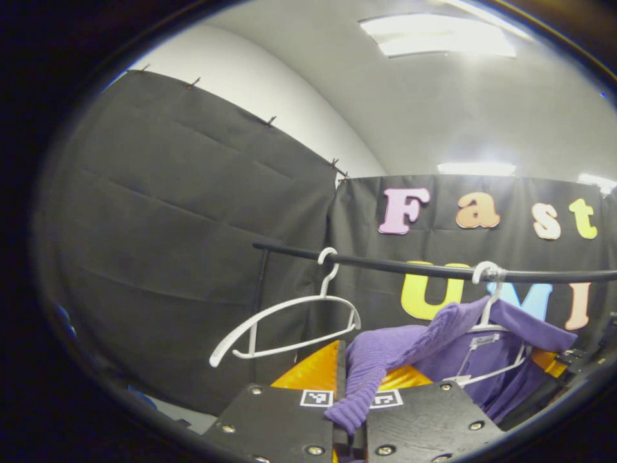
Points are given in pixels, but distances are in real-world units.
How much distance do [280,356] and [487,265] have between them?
116.5 centimetres

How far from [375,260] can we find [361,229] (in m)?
0.986

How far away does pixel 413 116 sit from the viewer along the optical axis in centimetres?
196.0

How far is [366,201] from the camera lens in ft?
4.353

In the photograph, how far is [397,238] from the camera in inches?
43.21

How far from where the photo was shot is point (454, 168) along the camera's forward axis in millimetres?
2669

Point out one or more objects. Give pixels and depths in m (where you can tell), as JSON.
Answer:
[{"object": "black rail", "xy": [422, 267], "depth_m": 0.250}, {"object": "purple ribbed garment", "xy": [384, 350]}]

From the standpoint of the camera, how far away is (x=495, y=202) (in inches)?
30.86

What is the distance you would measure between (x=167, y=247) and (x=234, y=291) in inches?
15.87

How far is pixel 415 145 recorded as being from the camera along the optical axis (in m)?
2.591

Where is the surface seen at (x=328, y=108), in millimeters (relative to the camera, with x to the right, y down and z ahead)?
(167, -1651, 2017)

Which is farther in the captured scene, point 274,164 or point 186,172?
point 274,164

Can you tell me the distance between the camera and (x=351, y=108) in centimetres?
214.6

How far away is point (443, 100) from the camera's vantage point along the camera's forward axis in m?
1.481

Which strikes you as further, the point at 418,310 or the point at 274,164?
the point at 274,164

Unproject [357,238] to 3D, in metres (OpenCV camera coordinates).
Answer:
(0.302, 0.053, 1.255)

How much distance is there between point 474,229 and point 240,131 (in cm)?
145.9
